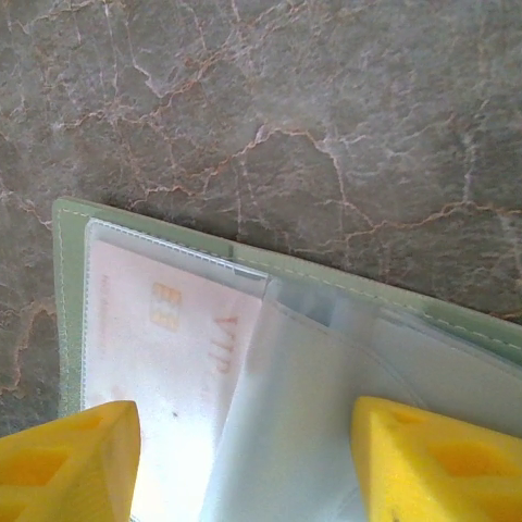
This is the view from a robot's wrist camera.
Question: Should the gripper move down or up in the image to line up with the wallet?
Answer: up

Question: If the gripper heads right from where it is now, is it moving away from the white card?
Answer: yes

